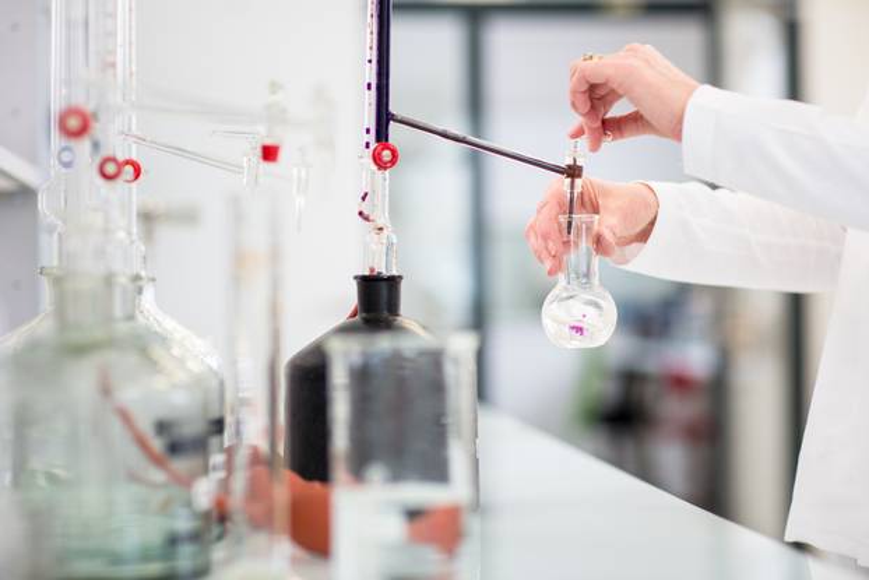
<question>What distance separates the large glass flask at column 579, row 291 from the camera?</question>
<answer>1.53 m</answer>
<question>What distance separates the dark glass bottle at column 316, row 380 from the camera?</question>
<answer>1.28 m</answer>
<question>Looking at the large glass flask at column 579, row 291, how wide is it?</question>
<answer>0.06 m</answer>
